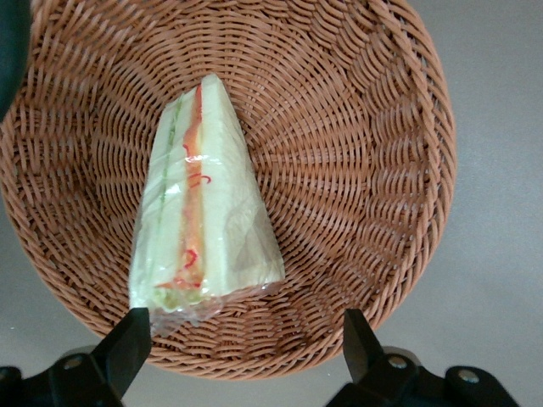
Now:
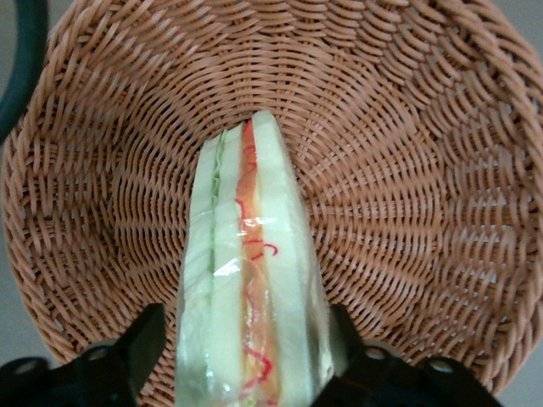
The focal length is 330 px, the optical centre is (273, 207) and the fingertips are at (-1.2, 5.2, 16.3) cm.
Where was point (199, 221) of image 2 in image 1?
[156, 164]
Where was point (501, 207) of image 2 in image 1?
[407, 146]
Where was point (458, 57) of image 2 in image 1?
[364, 21]
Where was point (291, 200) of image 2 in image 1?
[226, 143]
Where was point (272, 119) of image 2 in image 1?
[218, 81]
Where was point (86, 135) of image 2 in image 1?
[65, 102]
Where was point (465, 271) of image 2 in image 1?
[386, 204]
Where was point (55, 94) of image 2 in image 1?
[34, 66]
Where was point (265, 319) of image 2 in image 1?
[196, 227]
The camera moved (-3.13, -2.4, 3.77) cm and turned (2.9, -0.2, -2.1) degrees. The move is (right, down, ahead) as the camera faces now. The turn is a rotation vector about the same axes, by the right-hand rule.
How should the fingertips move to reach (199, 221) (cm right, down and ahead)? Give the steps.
Match in image 1: (156, 164)
Lens distortion: small
With the camera's turn undone = (156, 164) rotated by (-2.9, 0.2, 2.1) degrees = (159, 177)
Parallax in y = 177 - 221 = -44 px
Pixels from centre = 177 - 207 = -30 px
Depth = (focal length * move down - pixels from centre * move ahead) / parallax = (330 * (-2.4) - (-30) * 3.77) / (-44) = (-792 - (-113.1)) / (-44) = -678.9 / (-44) = 15.4 cm
Right of the camera = (x - centre x) * depth / focal length = (199 - 273) * 15.4 / 330 = -3.5 cm
Down from the camera = (y - centre y) * depth / focal length = (221 - 207) * 15.4 / 330 = 0.7 cm
From the fingertips = (right, down, depth) - fingertips = (-3.5, 0.7, 15.4) - (-1.2, 5.2, 16.3) = (-2.3, -4.5, -0.9) cm
Is that point where the fingertips would close? no
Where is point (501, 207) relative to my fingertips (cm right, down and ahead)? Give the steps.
Match in image 1: (407, 146)
Lens distortion: small
With the camera's turn undone = (407, 146) rotated by (-2.9, 0.2, 2.1) degrees = (409, 168)
Parallax in x = 409 - 501 = -92 px
Pixels from centre = 409 - 273 = 136 px
Depth = (focal length * move right - pixels from centre * move ahead) / parallax = (330 * (-3.13) - 136 * 3.77) / (-92) = (-1032.9 - 512.72) / (-92) = -1545.62 / (-92) = 16.8 cm
Right of the camera = (x - centre x) * depth / focal length = (501 - 273) * 16.8 / 330 = 11.6 cm
Down from the camera = (y - centre y) * depth / focal length = (207 - 207) * 16.8 / 330 = 0.0 cm
From the fingertips = (right, down, depth) - fingertips = (11.6, 0.0, 16.8) - (-1.2, 5.2, 16.3) = (12.8, -5.2, 0.5) cm
Is that point where the fingertips would close? no
